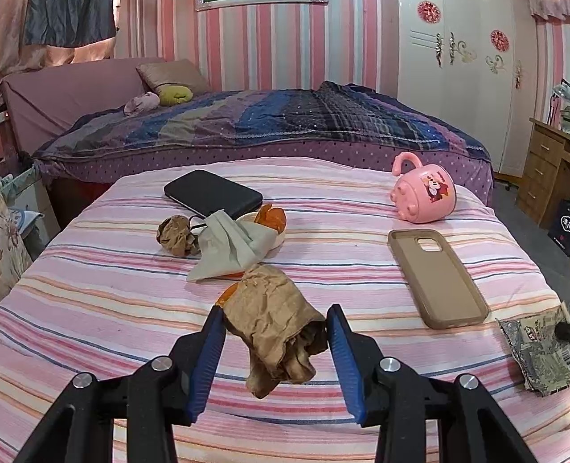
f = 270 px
**Roughly how much farther back than point (382, 316) is point (319, 94) in feet? A rough figure will do.**
5 feet

**Along the viewing direction, how far away is point (88, 88) in feet? A rough figure will do.**
4 feet

**i need the depth for point (420, 71)
Answer in feet. A rough figure will do.**
6 feet

**Identify the one closer to the camera: point (188, 18) or point (154, 200).**
point (154, 200)

